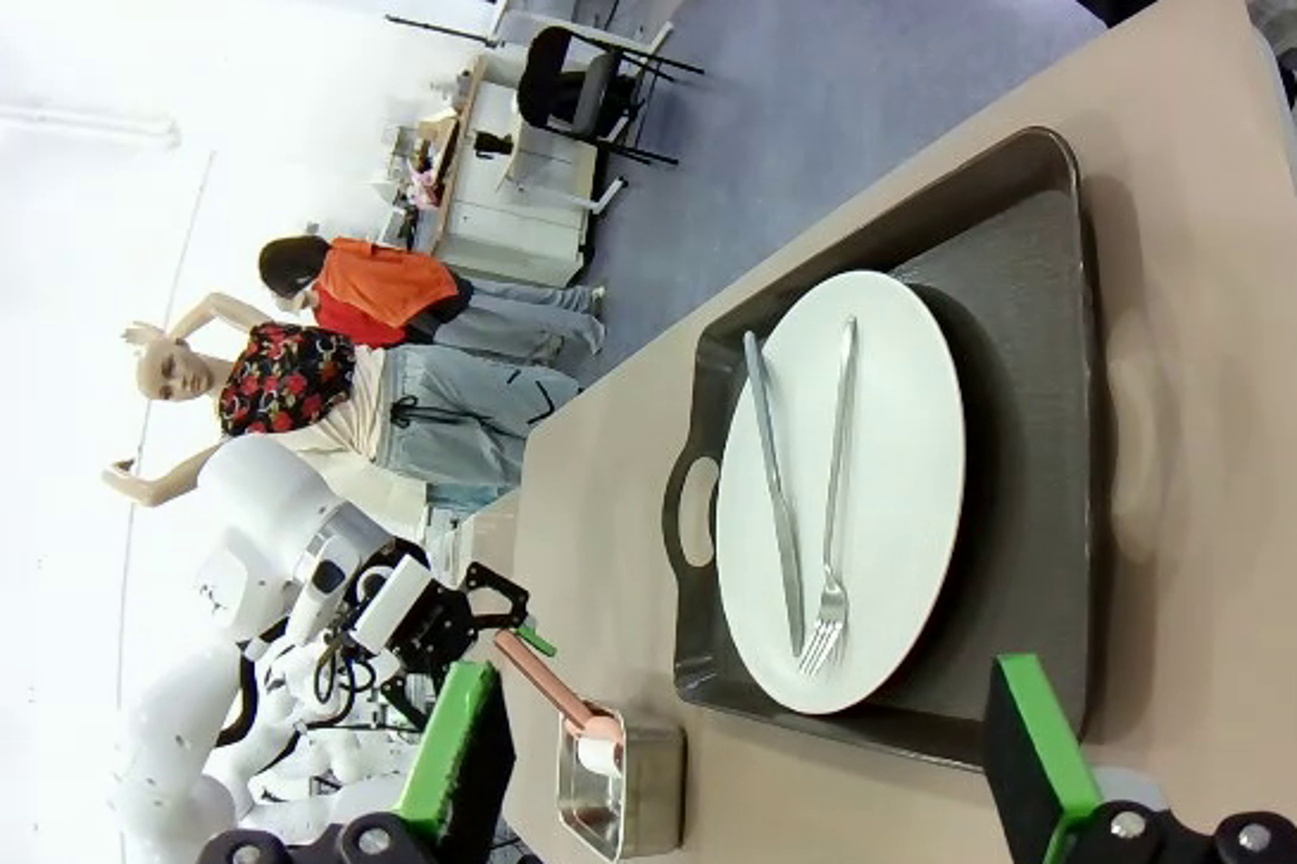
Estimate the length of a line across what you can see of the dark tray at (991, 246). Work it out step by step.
Real size ~ 29.7 cm
Edge pixels: (881, 217), (881, 746)
Apparent size = 746 - 217 = 529 px
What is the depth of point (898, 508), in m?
0.449
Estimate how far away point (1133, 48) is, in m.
0.362
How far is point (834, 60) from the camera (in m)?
2.390
